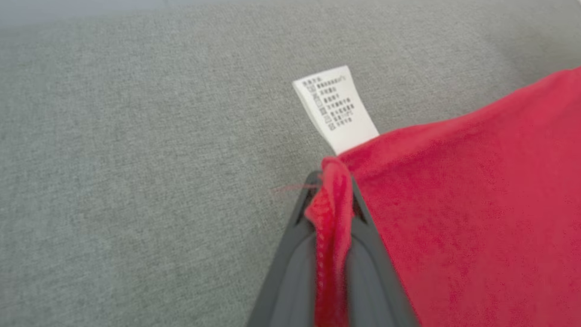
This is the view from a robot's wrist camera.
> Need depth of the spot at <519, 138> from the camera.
It's 18.1 cm away.
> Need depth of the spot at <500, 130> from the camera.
It's 18.0 cm away.
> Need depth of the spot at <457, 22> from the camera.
It's 26.3 cm away.
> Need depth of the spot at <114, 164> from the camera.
It's 16.4 cm away.
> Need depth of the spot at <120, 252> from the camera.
It's 14.4 cm away.
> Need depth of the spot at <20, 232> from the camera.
It's 14.5 cm away.
